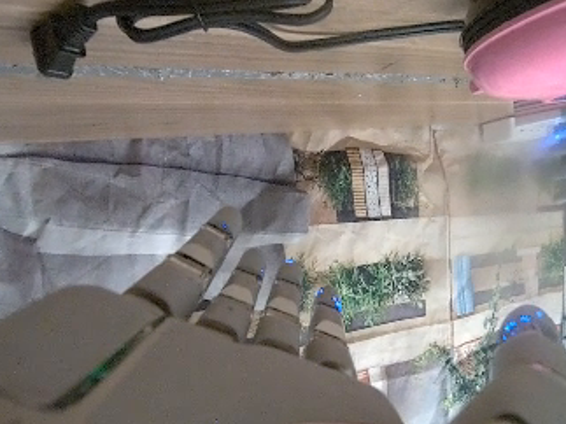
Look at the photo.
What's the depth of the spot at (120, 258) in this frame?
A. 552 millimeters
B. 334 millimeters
A. 552 millimeters
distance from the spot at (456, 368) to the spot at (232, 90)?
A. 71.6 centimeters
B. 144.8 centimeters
A. 71.6 centimeters
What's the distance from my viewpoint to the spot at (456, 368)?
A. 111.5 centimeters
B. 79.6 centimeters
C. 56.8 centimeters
B. 79.6 centimeters
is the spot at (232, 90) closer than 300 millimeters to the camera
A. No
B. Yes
A. No
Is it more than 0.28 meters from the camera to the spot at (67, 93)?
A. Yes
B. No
A. Yes
